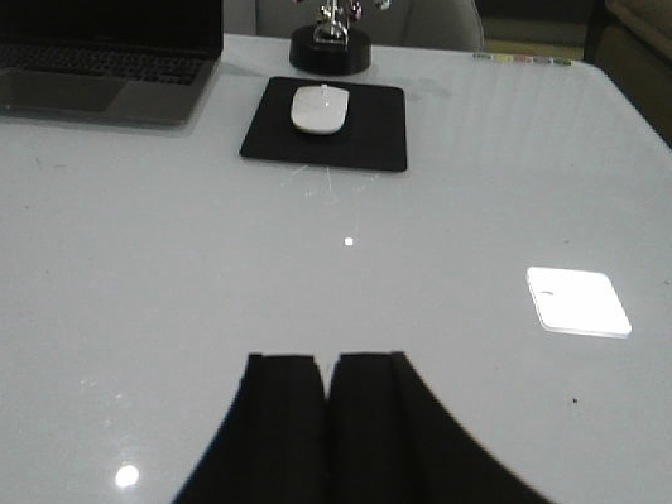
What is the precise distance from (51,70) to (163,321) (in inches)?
17.38

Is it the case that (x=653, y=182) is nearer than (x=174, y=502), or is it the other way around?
(x=174, y=502)

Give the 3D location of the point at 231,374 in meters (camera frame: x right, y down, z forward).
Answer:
(-0.063, 0.074, 0.378)

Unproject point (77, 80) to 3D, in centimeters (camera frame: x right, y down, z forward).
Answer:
(-29.0, -19.3, 68.8)

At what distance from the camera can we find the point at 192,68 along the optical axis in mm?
739

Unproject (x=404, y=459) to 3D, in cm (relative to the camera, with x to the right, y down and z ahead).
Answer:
(1.0, 2.9, 9.0)

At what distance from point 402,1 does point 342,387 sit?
989 millimetres

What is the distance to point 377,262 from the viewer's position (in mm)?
479

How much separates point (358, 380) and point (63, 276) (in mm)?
384

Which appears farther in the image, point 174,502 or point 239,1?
point 239,1

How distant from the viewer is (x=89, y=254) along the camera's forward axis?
1.511 feet

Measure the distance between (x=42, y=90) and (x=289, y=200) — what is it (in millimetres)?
326

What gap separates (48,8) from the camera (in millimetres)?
771

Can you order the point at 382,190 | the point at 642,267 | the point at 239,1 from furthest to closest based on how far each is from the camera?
1. the point at 239,1
2. the point at 382,190
3. the point at 642,267

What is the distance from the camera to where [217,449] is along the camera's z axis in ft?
0.292

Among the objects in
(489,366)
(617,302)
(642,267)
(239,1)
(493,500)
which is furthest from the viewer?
(239,1)

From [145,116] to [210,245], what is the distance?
0.224m

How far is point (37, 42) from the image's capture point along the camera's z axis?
76.4cm

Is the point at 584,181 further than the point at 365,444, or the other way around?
the point at 584,181

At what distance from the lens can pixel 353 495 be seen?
83mm

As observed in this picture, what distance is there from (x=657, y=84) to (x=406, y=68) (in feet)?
2.600

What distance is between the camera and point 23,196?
51.6 centimetres

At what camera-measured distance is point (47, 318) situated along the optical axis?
40.3 cm
